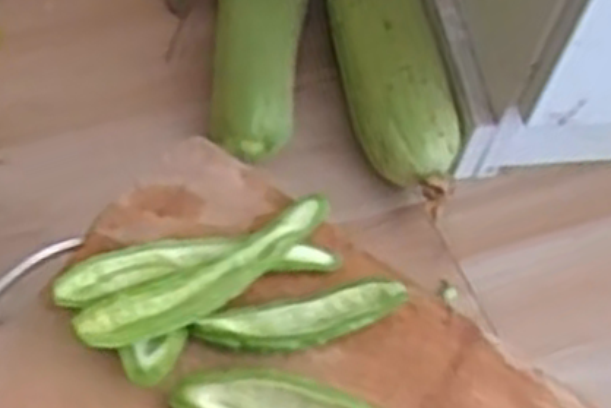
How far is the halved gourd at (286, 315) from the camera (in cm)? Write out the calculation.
Endpoints: (198, 338), (408, 292)
Real size: about 11.1 cm
Size in the image = sqrt((408 - 198)^2 + (338 - 292)^2) = 215 px
Focal length: about 1120 px
Depth = focal length * real size / size in the image = 1120 * 11.1 / 215 = 57.8 cm
